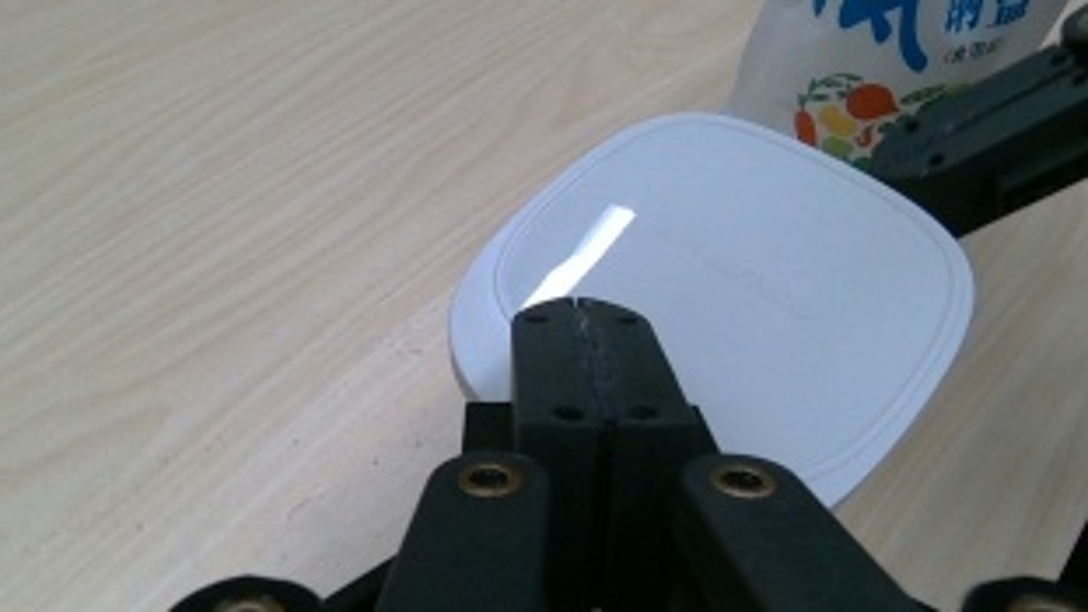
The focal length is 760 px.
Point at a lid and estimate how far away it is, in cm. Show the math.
Pixel: (795, 281)
Opposite edges: (504, 229), (951, 360)
Apparent size = √((951 - 504)² + (360 - 229)²) = 466 px
Real size ≈ 7.4 cm
Depth = focal length × real size / apparent size = 760 × 7.4 / 466 = 12.1 cm
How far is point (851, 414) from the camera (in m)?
0.104
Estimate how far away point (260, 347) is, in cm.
26.1
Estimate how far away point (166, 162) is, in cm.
31.3
